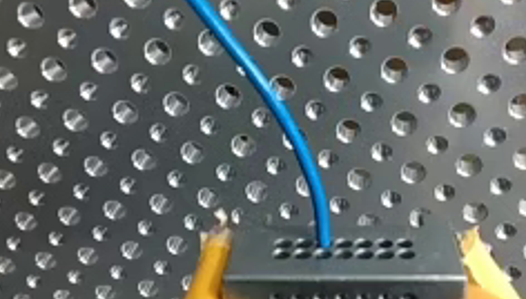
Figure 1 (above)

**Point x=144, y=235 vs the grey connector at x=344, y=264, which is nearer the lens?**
the grey connector at x=344, y=264

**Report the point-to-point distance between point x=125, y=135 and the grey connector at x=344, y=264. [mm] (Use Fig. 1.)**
approximately 159 millimetres

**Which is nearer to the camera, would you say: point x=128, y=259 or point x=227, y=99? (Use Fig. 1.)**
point x=227, y=99

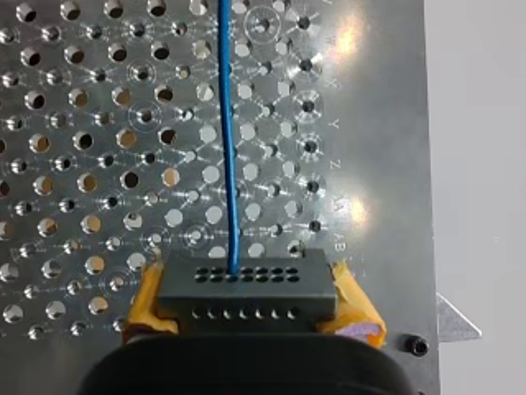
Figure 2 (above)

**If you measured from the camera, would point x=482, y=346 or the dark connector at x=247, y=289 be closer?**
the dark connector at x=247, y=289

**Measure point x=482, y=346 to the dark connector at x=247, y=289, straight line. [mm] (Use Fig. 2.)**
approximately 227 millimetres

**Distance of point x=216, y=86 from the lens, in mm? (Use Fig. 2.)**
approximately 243 millimetres

